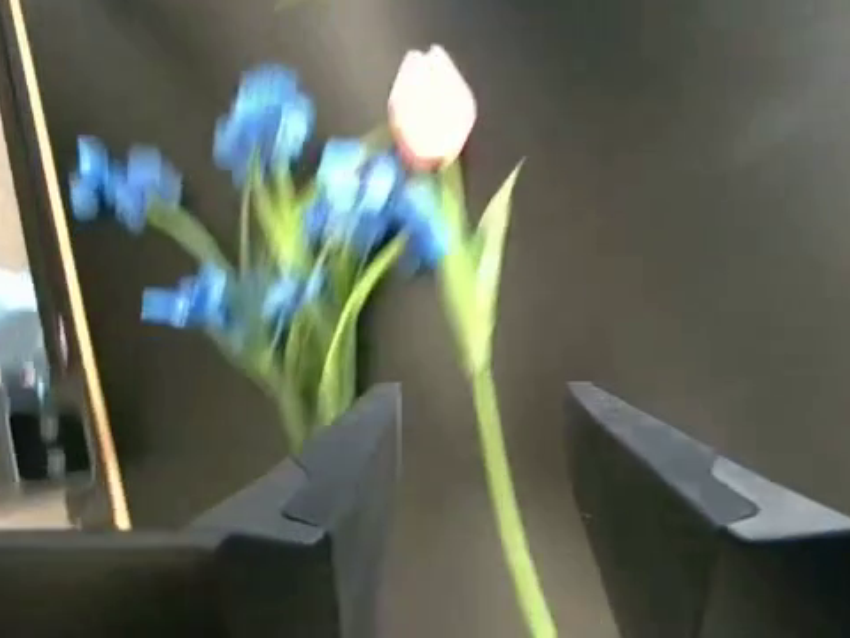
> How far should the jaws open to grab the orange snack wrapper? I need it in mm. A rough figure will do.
There isn't an orange snack wrapper in this view.
